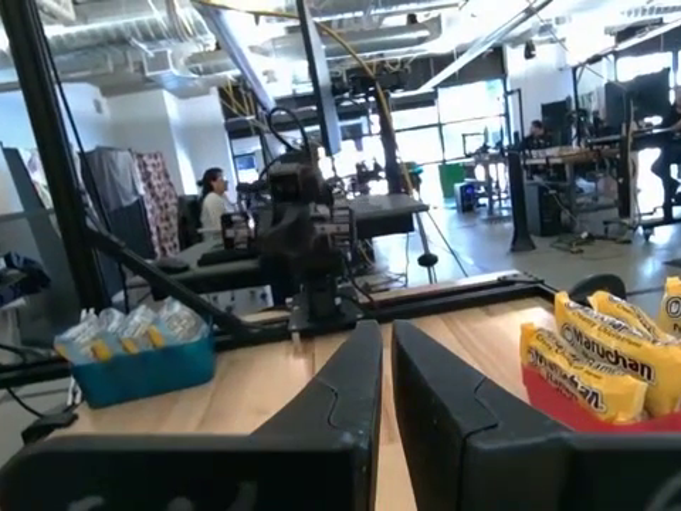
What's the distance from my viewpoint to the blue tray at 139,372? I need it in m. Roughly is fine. 0.62 m from the camera.
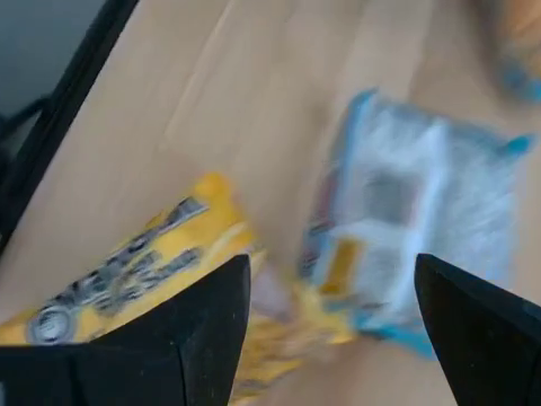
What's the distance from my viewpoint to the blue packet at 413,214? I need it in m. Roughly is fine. 0.18 m from the camera.
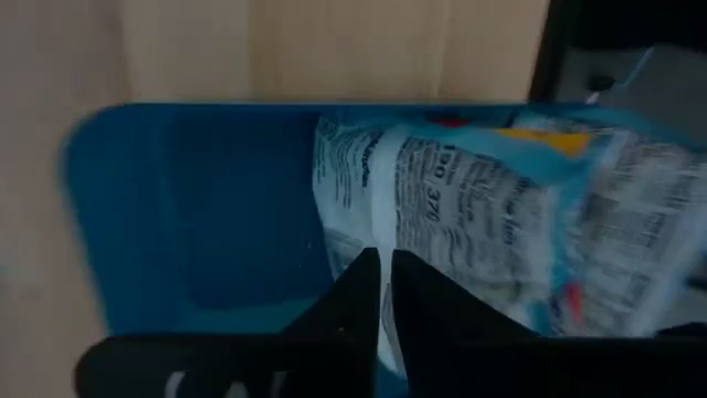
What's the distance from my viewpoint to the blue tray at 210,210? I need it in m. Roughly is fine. 0.17 m from the camera.
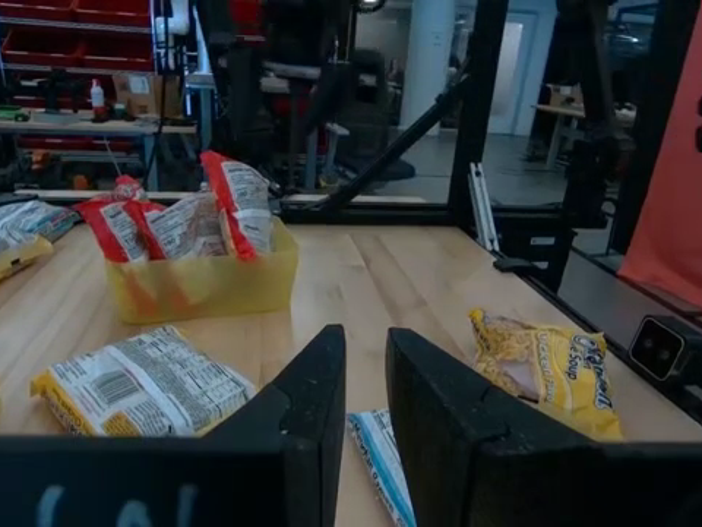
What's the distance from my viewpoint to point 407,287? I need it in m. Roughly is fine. 0.58 m from the camera.
